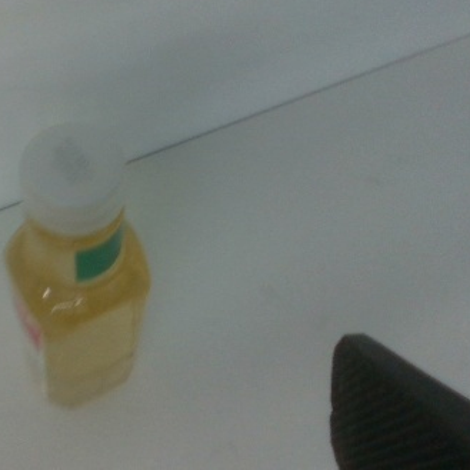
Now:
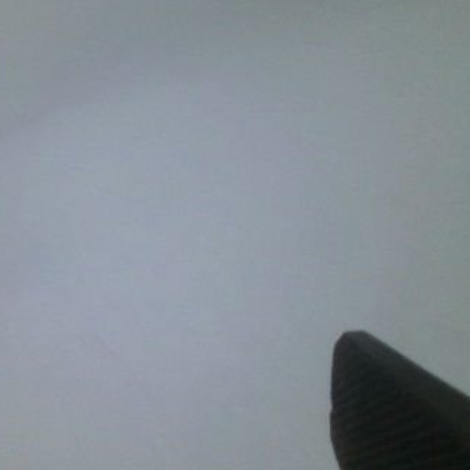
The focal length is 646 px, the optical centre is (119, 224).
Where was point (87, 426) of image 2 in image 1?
out of view
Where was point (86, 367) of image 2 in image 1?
out of view
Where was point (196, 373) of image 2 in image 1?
out of view
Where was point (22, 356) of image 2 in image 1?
out of view
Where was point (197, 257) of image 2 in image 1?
out of view
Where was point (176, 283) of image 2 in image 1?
out of view
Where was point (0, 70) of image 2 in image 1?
out of view
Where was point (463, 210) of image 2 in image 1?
out of view
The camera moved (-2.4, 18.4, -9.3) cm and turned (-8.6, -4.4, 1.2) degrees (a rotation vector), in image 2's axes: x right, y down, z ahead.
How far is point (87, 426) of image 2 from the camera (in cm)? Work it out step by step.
Match in image 1: out of view, so can't triangulate
Depth by eye ≈ 38.2 cm
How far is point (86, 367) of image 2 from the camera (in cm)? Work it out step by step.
Match in image 1: out of view, so can't triangulate
Depth by eye ≈ 39.8 cm
